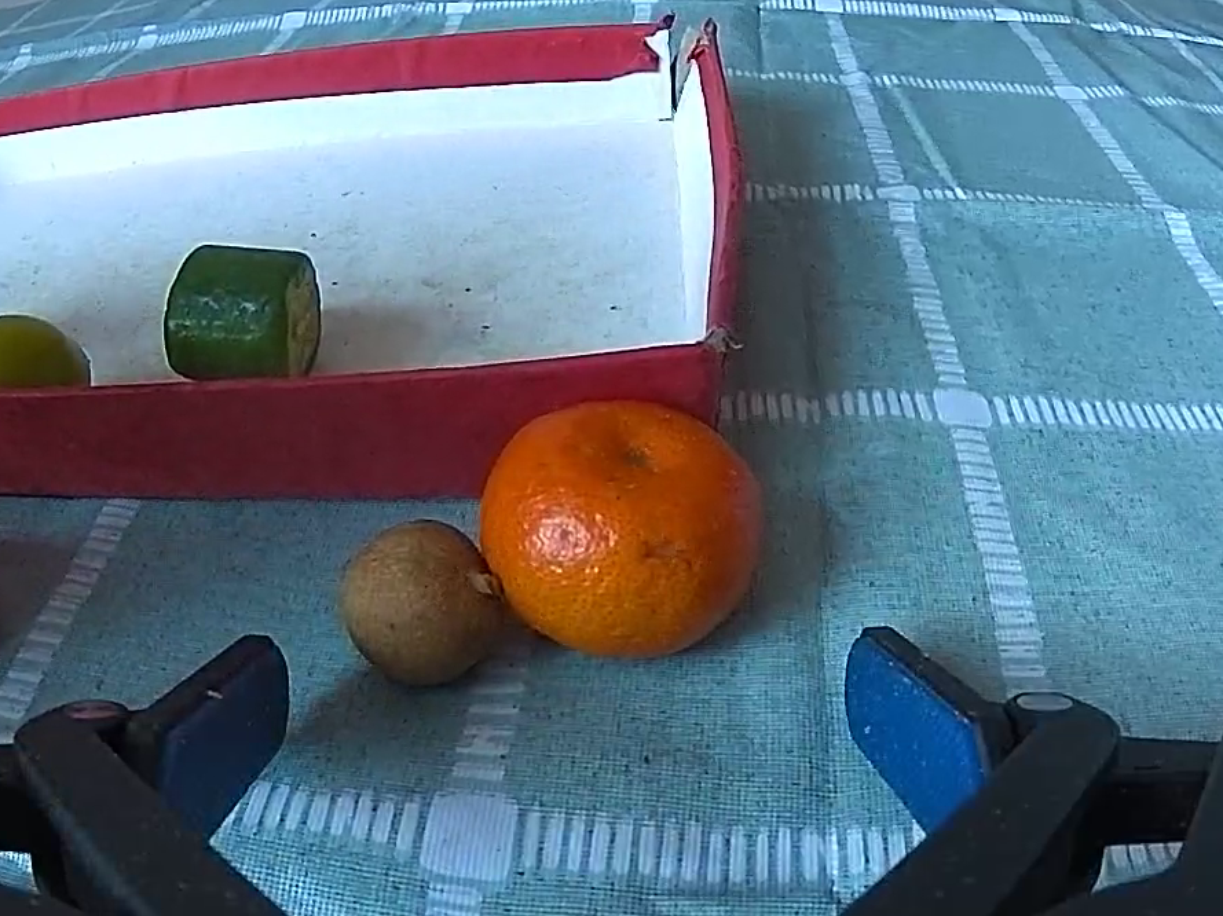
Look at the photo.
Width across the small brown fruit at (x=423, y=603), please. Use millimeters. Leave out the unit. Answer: 24
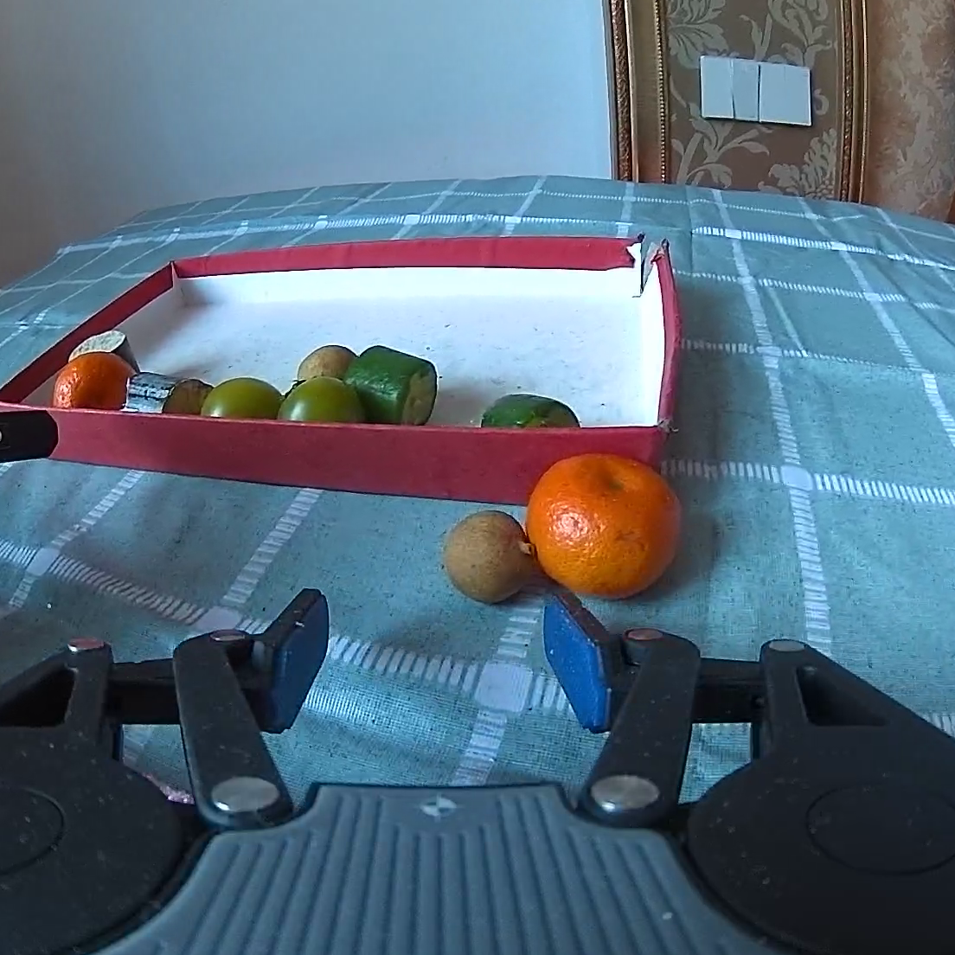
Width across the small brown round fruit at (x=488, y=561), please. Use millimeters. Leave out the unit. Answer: 24
